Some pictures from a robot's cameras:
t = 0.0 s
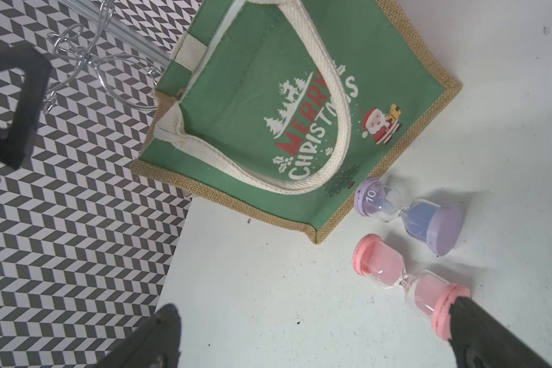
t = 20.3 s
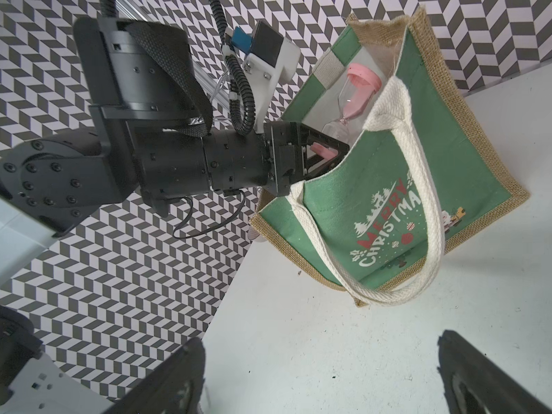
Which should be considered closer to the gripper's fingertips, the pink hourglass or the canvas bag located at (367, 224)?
The canvas bag
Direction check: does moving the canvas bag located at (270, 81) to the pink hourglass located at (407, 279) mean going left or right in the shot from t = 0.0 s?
Right
